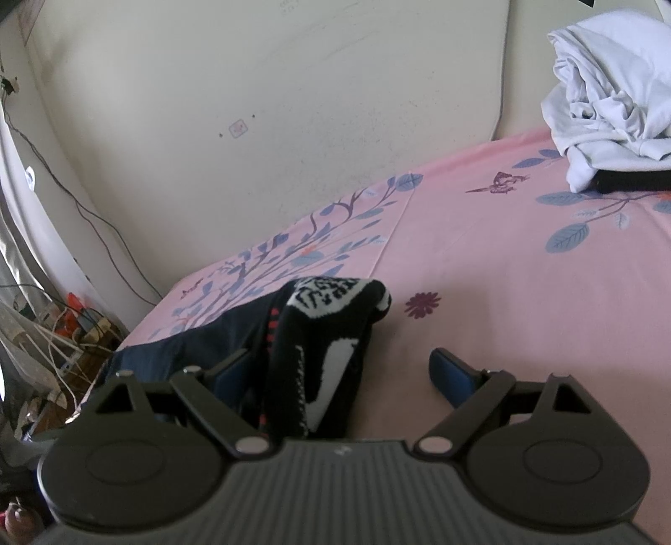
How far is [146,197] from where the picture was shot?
1.974ft

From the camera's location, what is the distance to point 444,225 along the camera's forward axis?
1.034 feet

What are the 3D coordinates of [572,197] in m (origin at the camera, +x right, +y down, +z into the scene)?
(0.201, -0.078, 0.223)

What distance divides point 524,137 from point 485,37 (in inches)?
6.02

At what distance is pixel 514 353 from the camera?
147mm

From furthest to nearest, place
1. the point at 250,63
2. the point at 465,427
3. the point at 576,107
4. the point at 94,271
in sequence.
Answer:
the point at 94,271 > the point at 250,63 > the point at 576,107 > the point at 465,427

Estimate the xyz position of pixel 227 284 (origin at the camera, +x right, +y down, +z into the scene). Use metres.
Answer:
(-0.208, 0.001, 0.510)

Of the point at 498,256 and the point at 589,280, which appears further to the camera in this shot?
the point at 498,256

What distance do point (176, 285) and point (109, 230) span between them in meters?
0.294

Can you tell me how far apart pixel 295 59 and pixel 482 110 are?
27.6cm

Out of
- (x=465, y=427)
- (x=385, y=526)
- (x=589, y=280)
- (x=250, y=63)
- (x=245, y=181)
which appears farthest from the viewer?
(x=245, y=181)

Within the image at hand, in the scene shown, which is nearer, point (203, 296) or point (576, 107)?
point (576, 107)

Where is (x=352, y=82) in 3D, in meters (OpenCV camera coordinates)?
(0.005, -0.284, 0.377)

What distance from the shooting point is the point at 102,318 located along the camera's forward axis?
672mm

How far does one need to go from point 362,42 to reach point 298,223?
0.315 meters

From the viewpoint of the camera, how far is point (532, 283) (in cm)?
17.8

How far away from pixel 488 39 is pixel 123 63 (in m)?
0.674

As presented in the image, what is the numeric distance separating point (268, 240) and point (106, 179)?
1.687 feet

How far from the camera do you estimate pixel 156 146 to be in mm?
512

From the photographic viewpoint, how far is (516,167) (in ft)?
1.116

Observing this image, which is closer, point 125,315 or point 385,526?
point 385,526

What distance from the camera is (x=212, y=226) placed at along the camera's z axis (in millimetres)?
608

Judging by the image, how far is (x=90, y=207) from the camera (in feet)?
2.136
